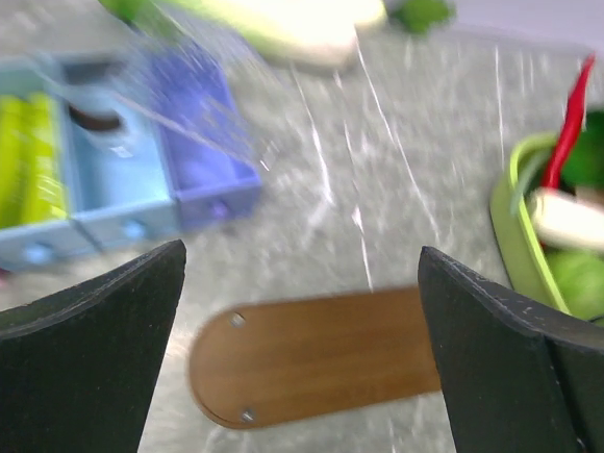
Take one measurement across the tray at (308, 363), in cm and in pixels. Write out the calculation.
True size ~ 9.9 cm
Opposite edges: (297, 300), (321, 415)
Size in pixels = sqrt((321 - 297)**2 + (415 - 300)**2) = 117 px
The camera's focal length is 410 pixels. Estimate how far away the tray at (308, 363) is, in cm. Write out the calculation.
Distance = focal length * true size / size in pixels = 410 * 9.9 / 117 = 34.7 cm
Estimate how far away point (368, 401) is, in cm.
35.8
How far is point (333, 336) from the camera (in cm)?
37.3
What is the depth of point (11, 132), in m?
0.369
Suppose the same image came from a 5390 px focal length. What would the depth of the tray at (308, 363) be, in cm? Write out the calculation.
Distance = focal length * true size / size in pixels = 5390 * 9.9 / 117 = 456.1 cm
